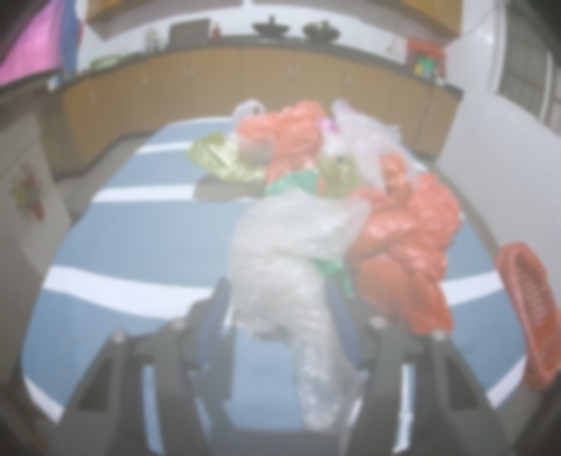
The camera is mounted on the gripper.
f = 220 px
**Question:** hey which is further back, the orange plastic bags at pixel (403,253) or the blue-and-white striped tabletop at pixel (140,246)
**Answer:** The blue-and-white striped tabletop.

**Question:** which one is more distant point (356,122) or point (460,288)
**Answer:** Point (356,122).

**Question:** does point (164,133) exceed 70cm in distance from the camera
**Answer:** No.

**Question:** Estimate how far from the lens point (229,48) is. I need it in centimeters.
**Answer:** 107.9cm.

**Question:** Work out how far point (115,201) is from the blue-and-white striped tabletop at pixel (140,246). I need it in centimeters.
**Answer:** 9.8cm.

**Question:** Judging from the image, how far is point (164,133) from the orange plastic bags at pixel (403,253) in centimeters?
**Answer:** 44.4cm.

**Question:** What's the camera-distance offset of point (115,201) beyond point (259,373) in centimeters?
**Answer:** 9.5cm.

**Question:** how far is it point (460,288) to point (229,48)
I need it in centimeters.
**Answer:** 170.1cm.

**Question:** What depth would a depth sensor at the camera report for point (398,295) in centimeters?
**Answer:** 12.4cm.

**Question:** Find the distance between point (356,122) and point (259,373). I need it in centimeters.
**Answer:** 27.2cm.

